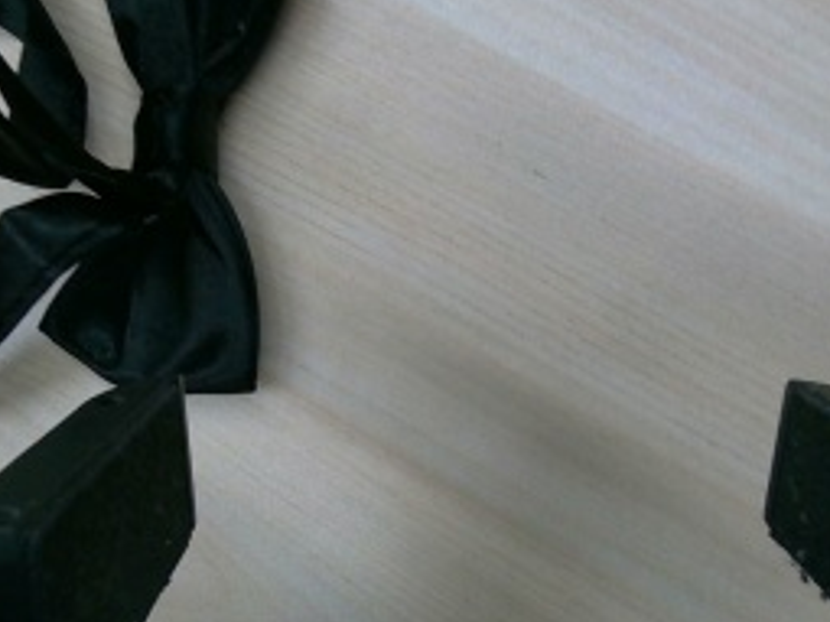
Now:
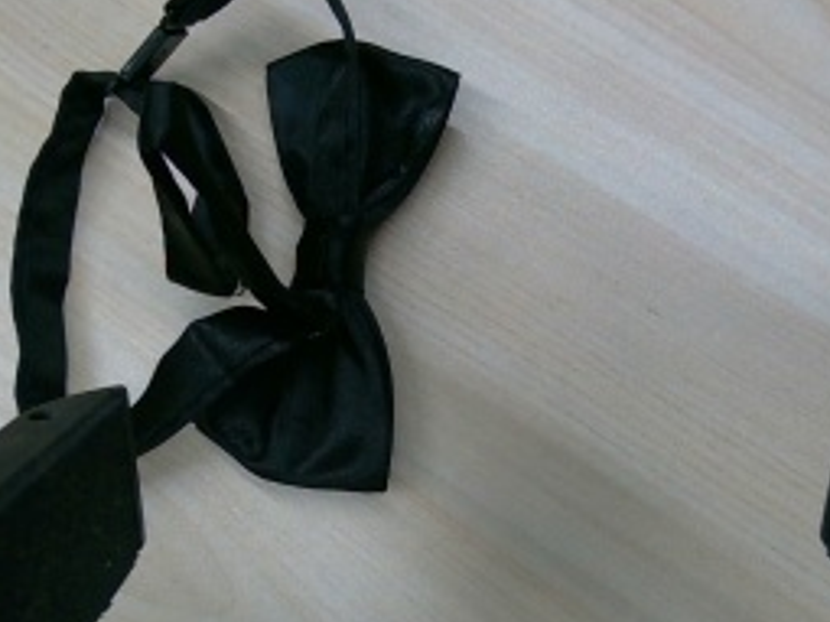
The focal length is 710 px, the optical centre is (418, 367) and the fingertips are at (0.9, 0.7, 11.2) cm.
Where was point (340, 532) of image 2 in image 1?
[213, 439]
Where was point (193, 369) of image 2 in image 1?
[12, 263]
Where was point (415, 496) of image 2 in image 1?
[290, 395]
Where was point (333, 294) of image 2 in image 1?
[172, 174]
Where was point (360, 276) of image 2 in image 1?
[212, 156]
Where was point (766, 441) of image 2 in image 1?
[670, 311]
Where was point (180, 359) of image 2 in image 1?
out of view
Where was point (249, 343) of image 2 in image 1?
[70, 229]
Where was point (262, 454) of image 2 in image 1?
[117, 360]
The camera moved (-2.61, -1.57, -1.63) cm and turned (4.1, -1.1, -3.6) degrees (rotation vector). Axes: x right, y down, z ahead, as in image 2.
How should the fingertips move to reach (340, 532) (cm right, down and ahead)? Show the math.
Match in image 1: (213, 439)
Lens distortion: small
Corrected for the turn = (213, 439) rotated by (-4.1, 1.1, 3.6) degrees = (220, 478)
Shift in x = 220 − 340 = -120 px
Pixels from centre = 220 − 418 = -198 px
Depth = (focal length × move right − pixels from centre × move ahead) / shift = (710 × (-2.61) − (-198) × (-1.63)) / (-120) = (-1853.1 − 322.74) / (-120) = -2175.84 / (-120) = 18.1 cm
Right of the camera = (x − centre x) × depth / focal length = (340 − 418) × 18.1 / 710 = -2.0 cm
Down from the camera = (y − centre y) × depth / focal length = (532 − 367) × 18.1 / 710 = 4.2 cm
From the fingertips = (right, down, depth) − fingertips = (-2.0, 4.2, 18.1) − (0.9, 0.7, 11.2) = (-2.9, 3.5, 6.9) cm
Is that point where the fingertips would close? no
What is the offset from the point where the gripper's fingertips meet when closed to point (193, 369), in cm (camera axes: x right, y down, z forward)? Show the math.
Match in image 1: (12, 263)
Lens distortion: small
Corrected for the turn = (12, 263) rotated by (-4.1, 1.1, 3.6) degrees = (39, 291)
Shift in x = 39 − 193 = -154 px
Pixels from centre = 39 − 418 = -379 px
Depth = (focal length × move right − pixels from centre × move ahead) / shift = (710 × (-2.61) − (-379) × (-1.63)) / (-154) = (-1853.1 − 617.77) / (-154) = -2470.87 / (-154) = 16.0 cm
Right of the camera = (x − centre x) × depth / focal length = (193 − 418) × 16.0 / 710 = -5.1 cm
Down from the camera = (y − centre y) × depth / focal length = (369 − 367) × 16.0 / 710 = 0.0 cm
From the fingertips = (right, down, depth) − fingertips = (-5.1, 0.0, 16.0) − (0.9, 0.7, 11.2) = (-6.0, -0.7, 4.8) cm
Is that point where the fingertips would close? no
